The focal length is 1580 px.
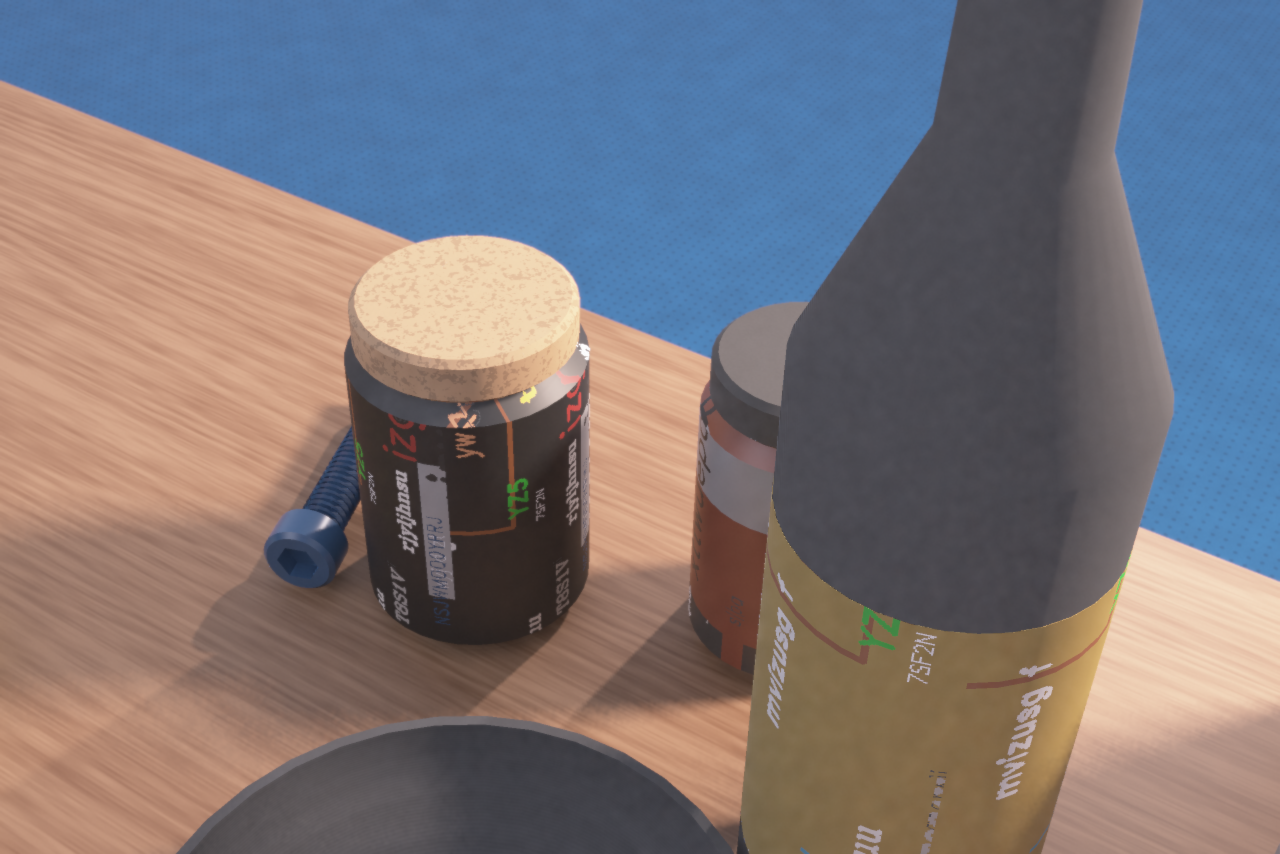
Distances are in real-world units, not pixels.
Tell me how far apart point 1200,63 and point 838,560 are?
282.8 cm

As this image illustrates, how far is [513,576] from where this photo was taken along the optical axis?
1.579 ft

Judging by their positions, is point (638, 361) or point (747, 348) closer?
point (747, 348)

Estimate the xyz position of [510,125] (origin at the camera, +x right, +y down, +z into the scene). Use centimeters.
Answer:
(-21.6, -50.3, 264.4)

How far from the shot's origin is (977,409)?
0.281 metres

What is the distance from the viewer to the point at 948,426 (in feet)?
0.929

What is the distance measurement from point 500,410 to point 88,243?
0.317 metres

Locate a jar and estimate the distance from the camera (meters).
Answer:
(471, 437), 0.443 meters

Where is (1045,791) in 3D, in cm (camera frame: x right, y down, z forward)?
(9.1, 8.2, 35.5)

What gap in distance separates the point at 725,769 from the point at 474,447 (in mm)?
122

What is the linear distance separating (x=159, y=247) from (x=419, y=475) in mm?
280

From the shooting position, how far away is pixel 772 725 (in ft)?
1.182

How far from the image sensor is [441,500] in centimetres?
45.8

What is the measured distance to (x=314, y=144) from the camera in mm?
2582

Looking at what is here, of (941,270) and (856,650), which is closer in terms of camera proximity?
(941,270)

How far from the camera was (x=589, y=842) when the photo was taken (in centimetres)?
42.7

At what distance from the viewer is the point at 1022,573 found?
0.298m

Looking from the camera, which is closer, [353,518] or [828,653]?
[828,653]
